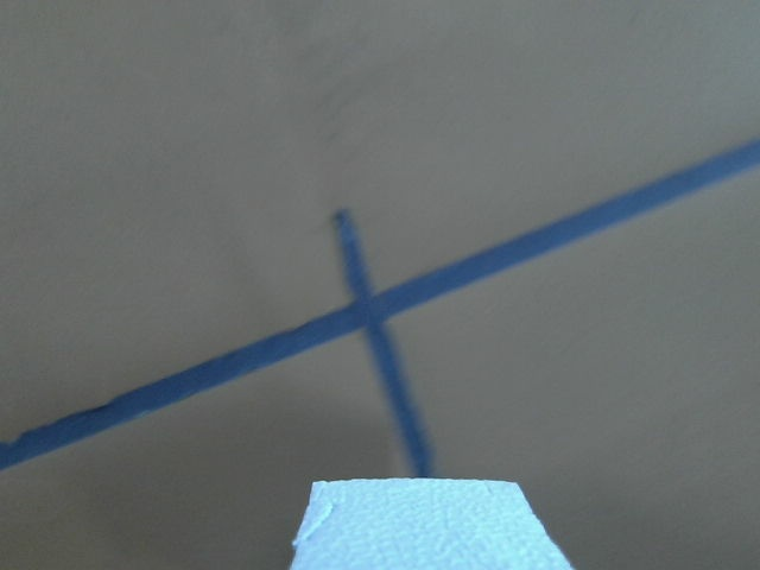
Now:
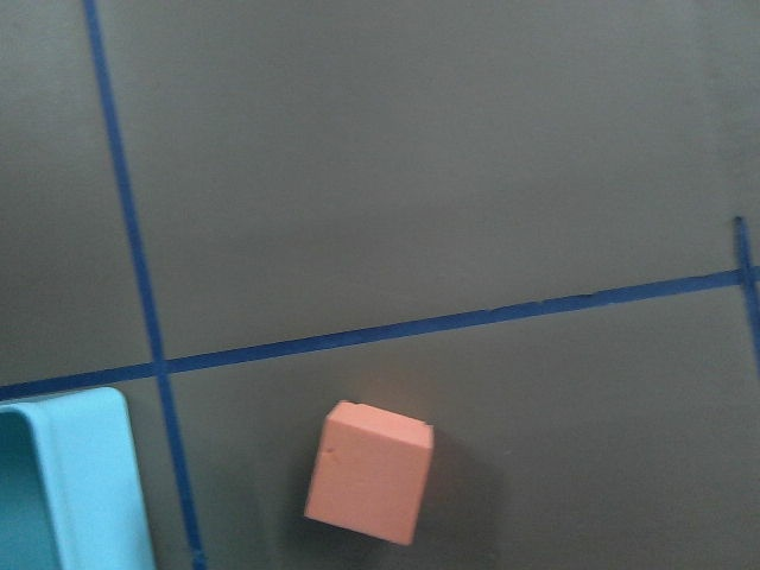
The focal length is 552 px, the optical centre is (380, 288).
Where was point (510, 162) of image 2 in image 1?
out of view
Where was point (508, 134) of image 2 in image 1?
out of view
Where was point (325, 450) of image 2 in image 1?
out of view
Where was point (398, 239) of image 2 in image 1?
out of view
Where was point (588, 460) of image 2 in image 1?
out of view
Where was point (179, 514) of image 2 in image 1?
out of view
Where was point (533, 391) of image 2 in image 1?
out of view
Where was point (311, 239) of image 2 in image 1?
out of view
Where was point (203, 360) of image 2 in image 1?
out of view
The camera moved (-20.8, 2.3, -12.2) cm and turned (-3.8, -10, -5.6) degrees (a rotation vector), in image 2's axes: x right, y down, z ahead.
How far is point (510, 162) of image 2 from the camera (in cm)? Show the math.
Match in image 1: out of view, so can't triangulate
Estimated depth ≈ 36.7 cm
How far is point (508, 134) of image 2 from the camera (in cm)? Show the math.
Match in image 1: out of view, so can't triangulate
Estimated depth ≈ 36.6 cm
